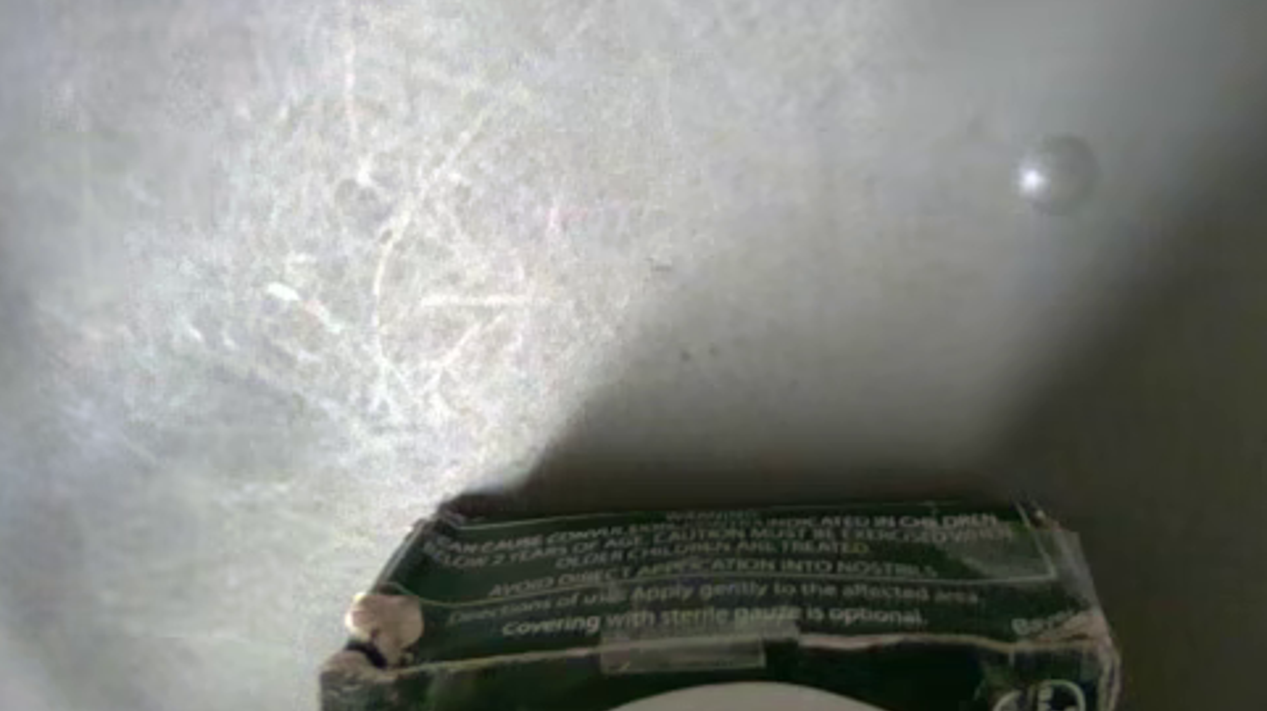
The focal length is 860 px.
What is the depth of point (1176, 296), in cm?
7.7
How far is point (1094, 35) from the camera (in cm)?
6.9
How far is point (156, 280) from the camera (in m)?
0.077
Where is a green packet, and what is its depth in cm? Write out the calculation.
Location: (717, 709)
Edges: (322, 707), (1112, 707)
Size in the image = 1112 - 322 = 790 px
Actual size ~ 6.1 cm
Depth = focal length * actual size / size in the image = 860 * 6.1 / 790 = 6.6 cm
